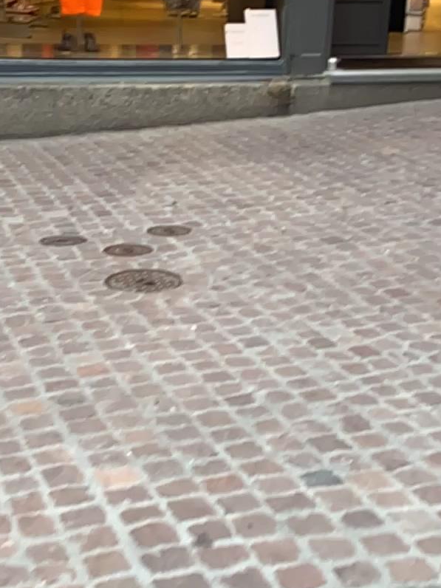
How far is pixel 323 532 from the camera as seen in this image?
2540mm

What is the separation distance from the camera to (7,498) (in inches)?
106

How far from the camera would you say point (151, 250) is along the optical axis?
472 centimetres

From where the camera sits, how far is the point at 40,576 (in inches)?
93.0

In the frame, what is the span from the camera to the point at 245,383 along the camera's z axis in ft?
11.0

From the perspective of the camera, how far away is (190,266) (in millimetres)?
4479

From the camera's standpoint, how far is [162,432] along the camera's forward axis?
9.96 ft

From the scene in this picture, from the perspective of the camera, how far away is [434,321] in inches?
151
